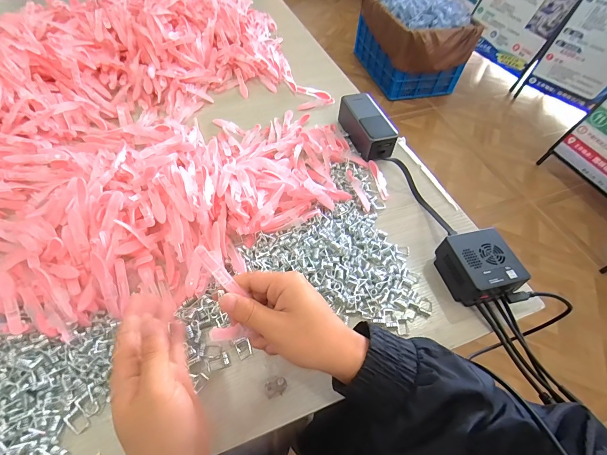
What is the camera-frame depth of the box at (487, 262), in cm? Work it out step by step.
Edges: (456, 234), (492, 298)
Physical size across the view ≈ 9.3 cm
Size in the image = √((492 - 456)² + (298 - 234)²) = 73 px
Focal length ≈ 320 px
Depth = focal length · physical size / size in the image = 320 · 9.3 / 73 = 40.8 cm
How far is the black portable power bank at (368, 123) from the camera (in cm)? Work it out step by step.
Edges: (344, 95), (388, 157)
Physical size across the view ≈ 13.5 cm
Size in the image = √((388 - 344)² + (157 - 95)²) = 76 px
Depth = focal length · physical size / size in the image = 320 · 13.5 / 76 = 56.8 cm
